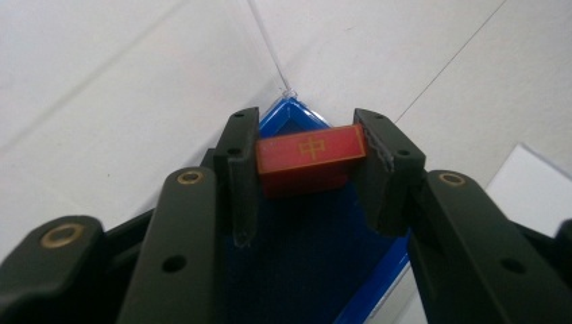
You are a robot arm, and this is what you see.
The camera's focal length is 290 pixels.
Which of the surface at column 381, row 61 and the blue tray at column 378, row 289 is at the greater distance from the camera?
The surface at column 381, row 61
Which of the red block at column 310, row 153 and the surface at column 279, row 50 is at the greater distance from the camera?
The surface at column 279, row 50
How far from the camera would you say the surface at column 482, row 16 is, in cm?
16.4 cm
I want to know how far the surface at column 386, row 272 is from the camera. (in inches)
4.4 in
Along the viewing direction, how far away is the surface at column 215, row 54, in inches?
6.4 in
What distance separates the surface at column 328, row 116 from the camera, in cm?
14.8 cm
